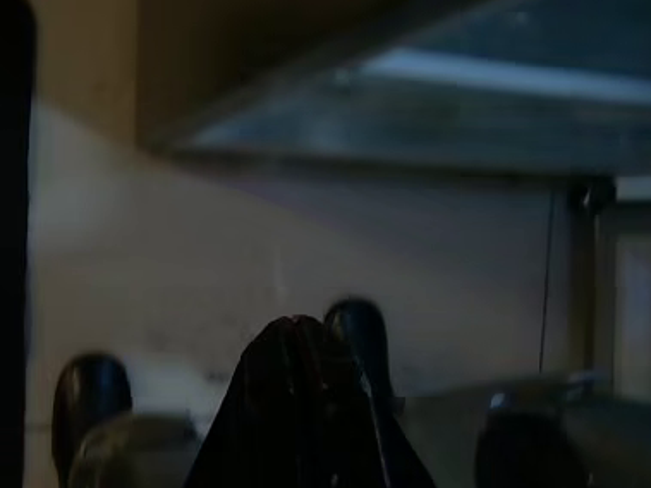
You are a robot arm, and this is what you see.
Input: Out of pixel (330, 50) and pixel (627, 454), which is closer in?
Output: pixel (330, 50)
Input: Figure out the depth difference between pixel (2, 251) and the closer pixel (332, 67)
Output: ~272 mm
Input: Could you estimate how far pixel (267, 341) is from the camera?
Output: ~104 mm
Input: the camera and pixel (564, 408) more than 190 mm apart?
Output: yes
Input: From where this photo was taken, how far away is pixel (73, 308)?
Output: ~551 mm
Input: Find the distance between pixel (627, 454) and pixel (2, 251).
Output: ~454 mm
